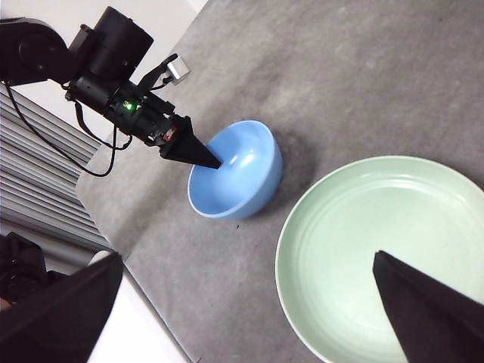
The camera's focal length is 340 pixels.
(1) how far is the blue bowl located at 232,192 away from the gripper tips
A) 120 mm
B) 200 mm
C) 335 mm
Solution: C) 335 mm
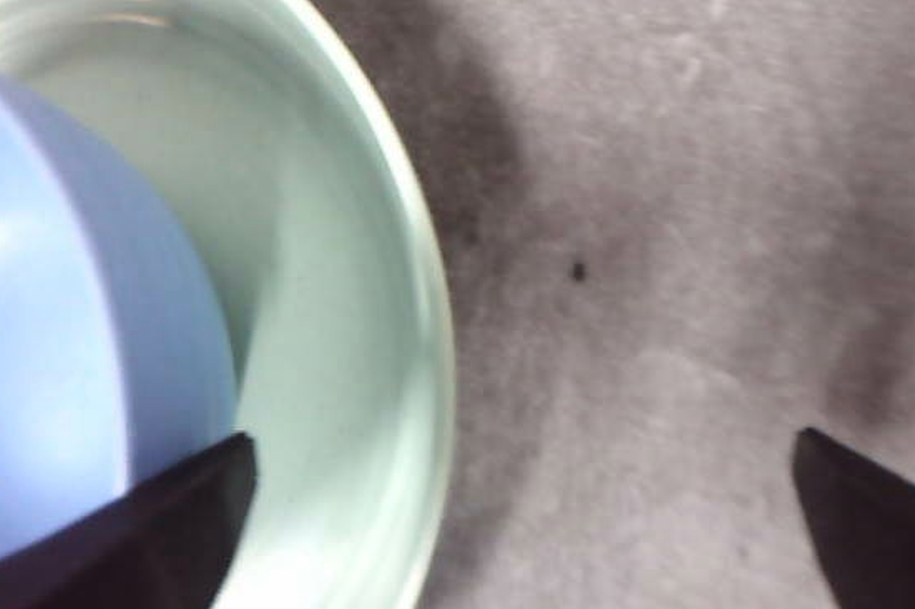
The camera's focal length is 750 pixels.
(2) how far is the plate located at 128,10 away from the gripper tips
A) 67 mm
B) 142 mm
Solution: B) 142 mm
